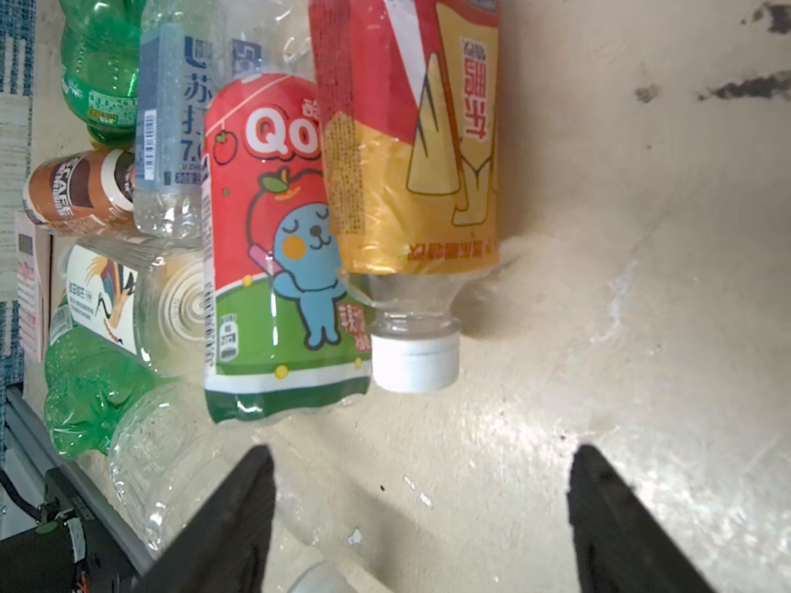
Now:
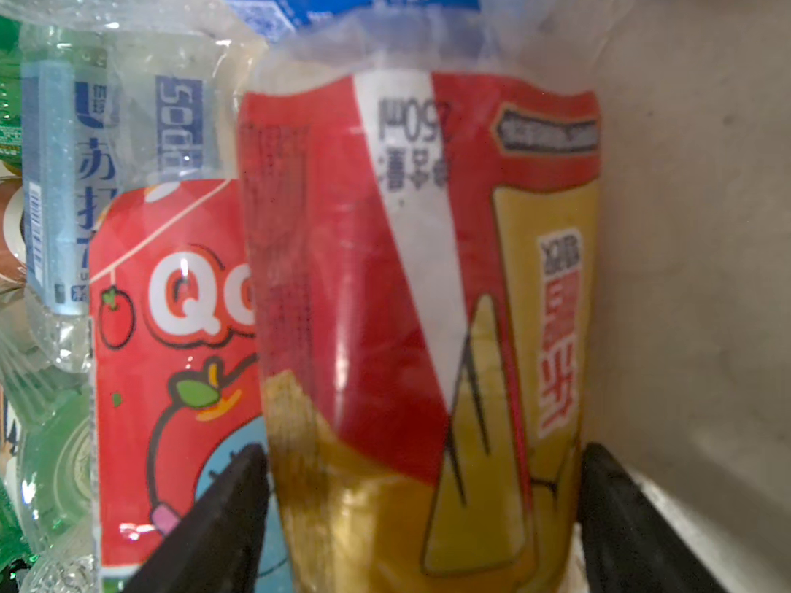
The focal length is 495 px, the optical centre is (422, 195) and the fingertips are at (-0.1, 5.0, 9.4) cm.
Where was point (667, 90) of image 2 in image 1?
out of view
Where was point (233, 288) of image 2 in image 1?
[295, 130]
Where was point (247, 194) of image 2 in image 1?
[315, 36]
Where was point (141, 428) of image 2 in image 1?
[242, 204]
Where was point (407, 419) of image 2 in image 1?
[397, 110]
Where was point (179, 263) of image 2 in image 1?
[263, 114]
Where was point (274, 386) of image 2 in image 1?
[331, 122]
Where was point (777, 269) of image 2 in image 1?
[592, 70]
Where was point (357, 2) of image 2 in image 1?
out of view
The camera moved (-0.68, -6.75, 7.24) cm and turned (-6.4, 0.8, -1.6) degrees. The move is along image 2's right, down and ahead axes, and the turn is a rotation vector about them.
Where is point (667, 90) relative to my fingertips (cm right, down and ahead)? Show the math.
Match in image 1: out of view, so can't triangulate
Depth by eye ≈ 9.6 cm
Right of the camera = (x − centre x) × depth / focal length = (667 − 422) × 9.6 / 495 = 4.8 cm
Down from the camera = (y − centre y) × depth / focal length = (90 − 195) × 9.6 / 495 = -2.0 cm
Offset = (right, down, depth) − fingertips = (4.8, -2.0, 9.6) − (-0.1, 5.0, 9.4) = (4.9, -7.0, 0.2) cm
Is that point where the fingertips would close? no
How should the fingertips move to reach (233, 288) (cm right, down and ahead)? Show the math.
Match in image 1: (295, 130)
Lens distortion: small
Corrected for the turn = (295, 130) rotated by (6.4, -0.8, 1.6) degrees = (287, 69)
Parallax in y = 69 − 288 = -219 px
Pixels from centre = 69 − 195 = -126 px
Depth = (focal length × move down − pixels from centre × move ahead) / parallax = (495 × (-6.75) − (-126) × 7.24) / (-219) = (-3341.25 − (-912.24)) / (-219) = -2429.01 / (-219) = 11.1 cm
Right of the camera = (x − centre x) × depth / focal length = (233 − 422) × 11.1 / 495 = -4.2 cm
Down from the camera = (y − centre y) × depth / focal length = (288 − 195) × 11.1 / 495 = 2.1 cm
Offset = (right, down, depth) − fingertips = (-4.2, 2.1, 11.1) − (-0.1, 5.0, 9.4) = (-4.1, -2.9, 1.7) cm
Is that point where the fingertips would close? no
